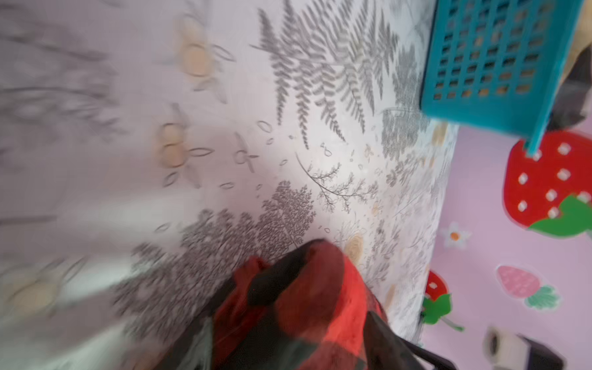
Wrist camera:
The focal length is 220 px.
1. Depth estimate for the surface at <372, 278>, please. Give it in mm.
269mm, roughly.
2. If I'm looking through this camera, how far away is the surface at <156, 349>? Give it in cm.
That's 9.7cm.
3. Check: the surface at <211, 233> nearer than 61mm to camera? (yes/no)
no
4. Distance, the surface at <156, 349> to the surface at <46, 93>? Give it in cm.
10.1cm or so.
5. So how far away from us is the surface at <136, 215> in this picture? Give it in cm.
It's roughly 8.3cm from the lens.
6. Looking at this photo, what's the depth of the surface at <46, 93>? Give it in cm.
6.3cm.
